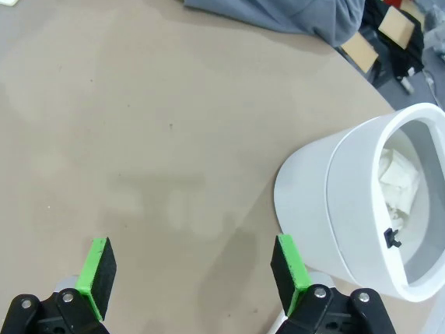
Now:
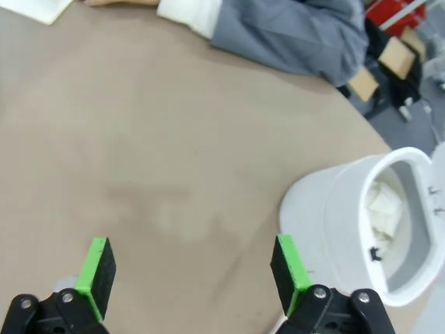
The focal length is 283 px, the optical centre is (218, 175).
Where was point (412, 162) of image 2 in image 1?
[429, 121]
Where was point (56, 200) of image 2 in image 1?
[21, 191]
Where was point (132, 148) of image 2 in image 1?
[99, 125]
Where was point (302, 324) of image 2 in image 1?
on the gripper
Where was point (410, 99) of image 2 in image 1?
[412, 69]
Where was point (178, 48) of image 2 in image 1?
[149, 12]
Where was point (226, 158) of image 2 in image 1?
[209, 130]
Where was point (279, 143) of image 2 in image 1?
[271, 110]
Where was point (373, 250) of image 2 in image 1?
[390, 233]
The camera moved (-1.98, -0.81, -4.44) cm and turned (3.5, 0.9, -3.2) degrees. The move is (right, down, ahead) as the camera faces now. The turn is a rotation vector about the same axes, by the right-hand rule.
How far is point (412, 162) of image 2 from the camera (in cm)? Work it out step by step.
Same point in image 1: (429, 121)
Lens distortion: too large to triangulate
Estimated depth ~ 22.3 cm
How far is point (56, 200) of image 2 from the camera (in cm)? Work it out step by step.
Same point in image 1: (21, 191)
Lens distortion: too large to triangulate
Estimated depth ~ 25.7 cm
